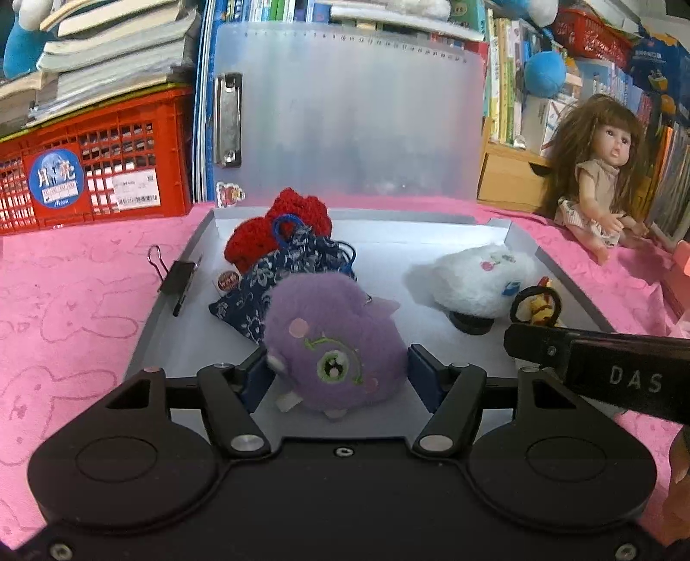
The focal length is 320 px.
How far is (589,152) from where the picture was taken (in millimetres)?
342

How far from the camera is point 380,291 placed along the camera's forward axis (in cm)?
23.3

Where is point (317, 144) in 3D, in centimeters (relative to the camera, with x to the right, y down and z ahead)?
(-2.9, -14.0, 33.4)

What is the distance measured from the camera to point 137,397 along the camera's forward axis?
7.2cm

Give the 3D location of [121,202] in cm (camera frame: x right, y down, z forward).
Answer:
(-25.9, -8.1, 30.4)

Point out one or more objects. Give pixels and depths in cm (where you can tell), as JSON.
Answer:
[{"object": "red crate", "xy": [86, 172], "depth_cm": 27.4}, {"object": "grey shallow box", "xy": [172, 311], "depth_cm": 17.7}, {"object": "purple plush", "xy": [332, 340], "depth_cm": 14.2}, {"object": "blue floral pouch", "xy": [276, 276]}, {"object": "black binder clip", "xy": [172, 271], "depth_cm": 18.4}]

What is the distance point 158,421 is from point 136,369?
0.292ft

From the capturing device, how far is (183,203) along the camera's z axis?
1.058ft

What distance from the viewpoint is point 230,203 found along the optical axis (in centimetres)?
31.6

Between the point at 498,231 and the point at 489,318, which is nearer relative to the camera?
the point at 489,318

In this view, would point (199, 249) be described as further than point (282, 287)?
Yes

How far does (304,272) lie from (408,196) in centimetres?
23.6

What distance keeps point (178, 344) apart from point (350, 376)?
10.5 cm

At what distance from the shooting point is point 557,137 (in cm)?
37.9

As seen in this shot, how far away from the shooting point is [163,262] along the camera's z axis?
0.252m

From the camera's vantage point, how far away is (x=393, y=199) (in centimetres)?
37.4

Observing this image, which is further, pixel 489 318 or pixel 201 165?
pixel 201 165
